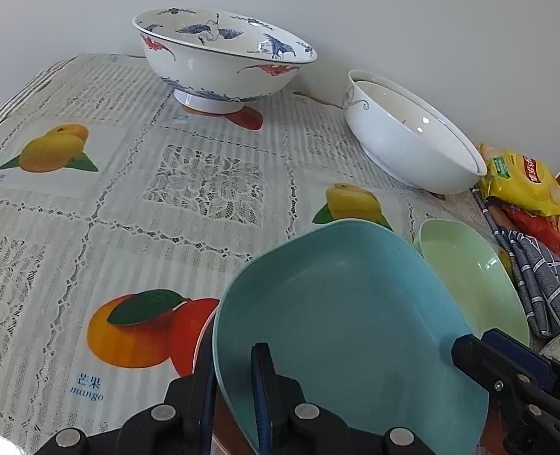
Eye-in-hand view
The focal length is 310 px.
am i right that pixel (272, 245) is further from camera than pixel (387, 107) No.
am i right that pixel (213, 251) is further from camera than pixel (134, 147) No.
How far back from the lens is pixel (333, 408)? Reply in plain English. 12.6 cm.
